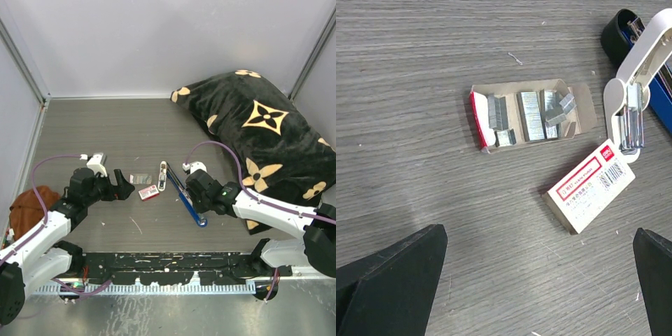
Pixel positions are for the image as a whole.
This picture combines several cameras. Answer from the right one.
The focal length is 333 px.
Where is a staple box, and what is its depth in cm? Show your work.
Pixel: (590, 185)
Edge pixels: (575, 168), (607, 205)
Span in pixels = sqrt((607 - 575)^2 + (205 - 168)^2) = 49 px
Real span: about 3.7 cm
Distance = focal length * real span / span in pixels = 333 * 3.7 / 49 = 25.1 cm
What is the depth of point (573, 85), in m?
0.259
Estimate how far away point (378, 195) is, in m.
0.192
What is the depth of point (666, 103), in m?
0.278
